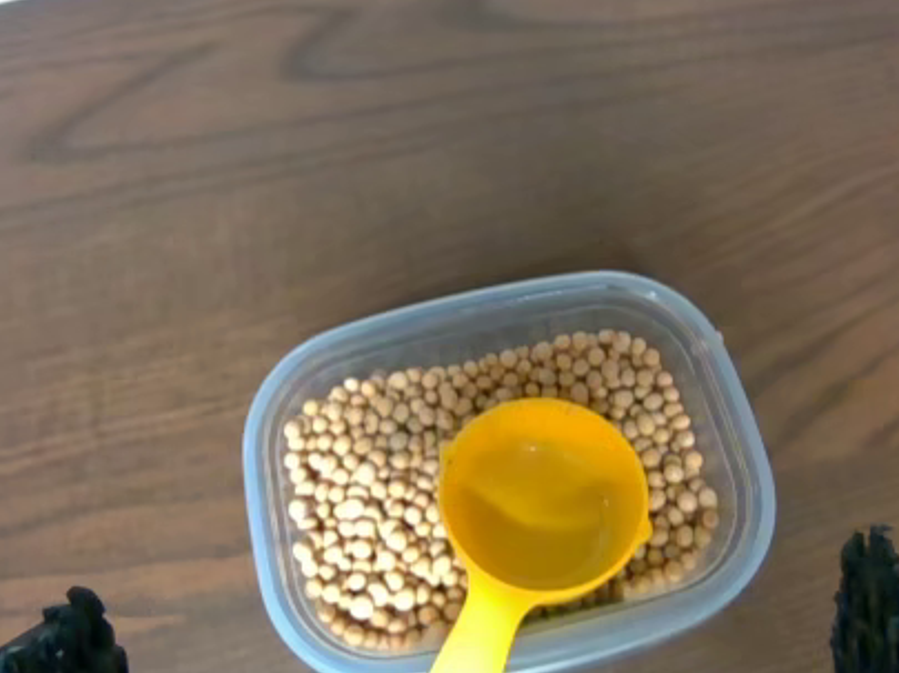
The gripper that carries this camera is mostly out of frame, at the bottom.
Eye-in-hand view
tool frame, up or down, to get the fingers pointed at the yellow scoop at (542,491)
Down
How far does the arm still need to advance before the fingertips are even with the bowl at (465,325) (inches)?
6.4 inches
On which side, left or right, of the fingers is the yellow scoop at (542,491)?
Right
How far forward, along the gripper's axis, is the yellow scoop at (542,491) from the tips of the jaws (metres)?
0.126 metres
